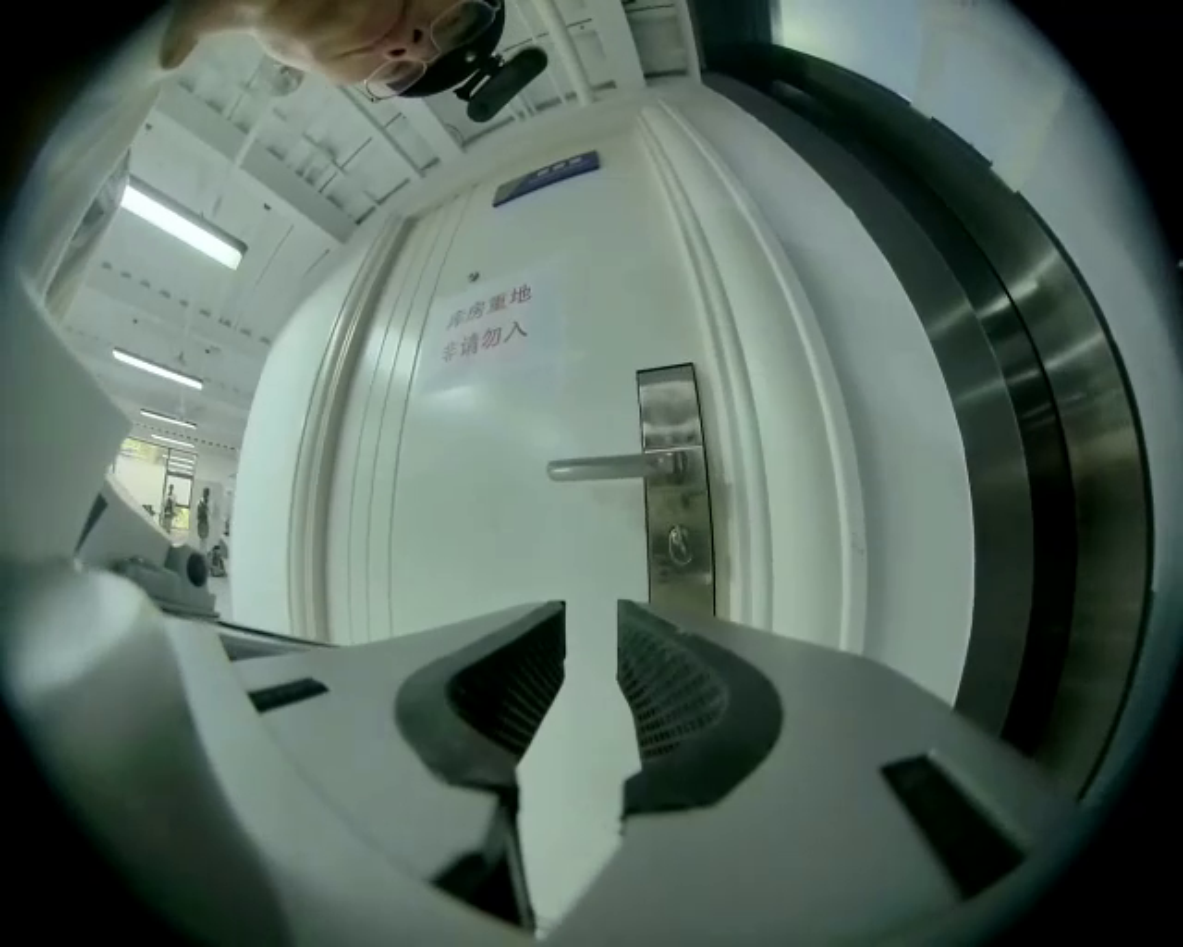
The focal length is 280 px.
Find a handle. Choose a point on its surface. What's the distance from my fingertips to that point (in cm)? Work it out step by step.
Where the fingertips would meet: at (575, 602), depth: about 10.7 cm
Handle: at (658, 465), depth: about 24.9 cm
Ahead = object depth - fingertip depth = 24.9 - 10.7 = 14.2 cm
Right of the fingertips: about 6.7 cm
Down from the fingertips: about -5.9 cm
Distance = sqrt(ahead^2 + right^2 + down^2) = sqrt(14.2^2 + 6.7^2 + (-5.9)^2) = 16.8 cm
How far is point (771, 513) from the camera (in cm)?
22.8
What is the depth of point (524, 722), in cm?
6.9
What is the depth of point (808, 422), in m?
0.220
